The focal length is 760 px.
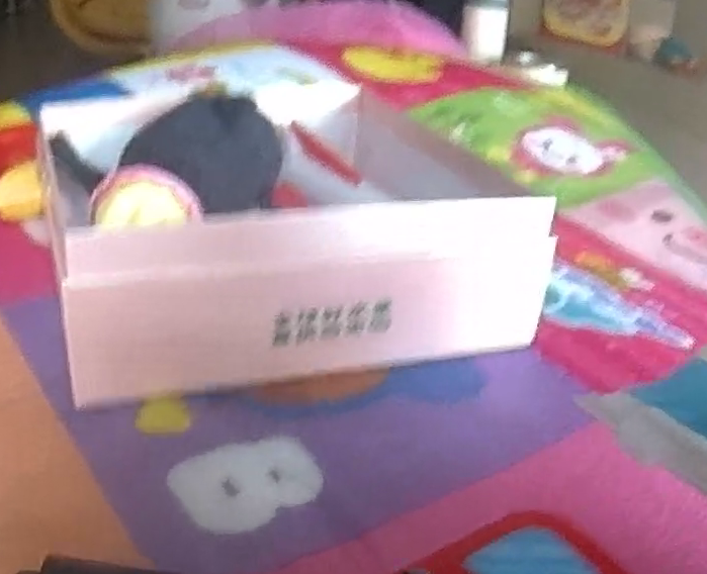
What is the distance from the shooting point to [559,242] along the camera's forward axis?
49.3 cm

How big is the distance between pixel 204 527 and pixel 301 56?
2.088ft

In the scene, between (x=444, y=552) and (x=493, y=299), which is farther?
(x=493, y=299)

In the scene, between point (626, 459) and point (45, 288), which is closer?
point (626, 459)

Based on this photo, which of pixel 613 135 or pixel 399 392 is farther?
pixel 613 135

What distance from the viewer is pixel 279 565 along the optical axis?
20.8 centimetres

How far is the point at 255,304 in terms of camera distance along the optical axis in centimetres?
26.9

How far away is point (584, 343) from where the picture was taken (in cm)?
34.5

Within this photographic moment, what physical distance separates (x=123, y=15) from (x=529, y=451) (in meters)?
1.846

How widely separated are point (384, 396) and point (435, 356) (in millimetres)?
37

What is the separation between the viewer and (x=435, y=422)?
279mm

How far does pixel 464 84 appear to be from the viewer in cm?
73.4

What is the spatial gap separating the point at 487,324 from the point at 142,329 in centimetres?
14.5

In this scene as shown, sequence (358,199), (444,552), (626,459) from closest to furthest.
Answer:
(444,552), (626,459), (358,199)

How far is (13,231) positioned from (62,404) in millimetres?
177

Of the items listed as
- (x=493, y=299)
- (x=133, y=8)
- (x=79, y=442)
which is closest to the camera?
(x=79, y=442)

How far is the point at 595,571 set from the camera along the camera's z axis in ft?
0.717

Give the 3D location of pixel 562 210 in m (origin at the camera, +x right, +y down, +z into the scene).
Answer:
(0.158, -0.060, 0.553)

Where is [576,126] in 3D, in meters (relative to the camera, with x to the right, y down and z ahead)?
(0.213, -0.154, 0.687)

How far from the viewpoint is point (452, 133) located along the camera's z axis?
25.75 inches

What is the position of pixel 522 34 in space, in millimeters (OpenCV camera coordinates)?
(519, -754, 2137)

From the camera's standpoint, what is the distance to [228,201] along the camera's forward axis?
382 mm

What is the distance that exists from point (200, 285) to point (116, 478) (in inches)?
2.82
